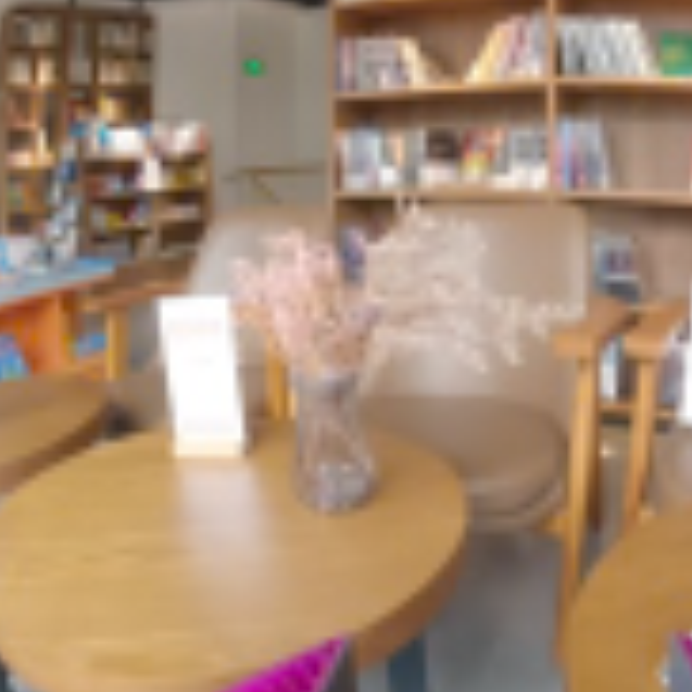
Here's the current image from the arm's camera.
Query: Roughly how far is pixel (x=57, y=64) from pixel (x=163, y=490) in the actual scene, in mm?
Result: 5710 mm or so.
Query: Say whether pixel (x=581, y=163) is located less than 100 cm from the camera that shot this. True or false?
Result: false
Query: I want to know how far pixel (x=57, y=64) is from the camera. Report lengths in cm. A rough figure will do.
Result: That's 516 cm.
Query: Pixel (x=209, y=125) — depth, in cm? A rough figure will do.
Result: The camera is 642 cm from pixel (x=209, y=125).
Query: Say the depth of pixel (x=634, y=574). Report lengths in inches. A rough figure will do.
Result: About 21 in.
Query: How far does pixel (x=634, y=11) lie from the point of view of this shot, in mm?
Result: About 1981 mm.
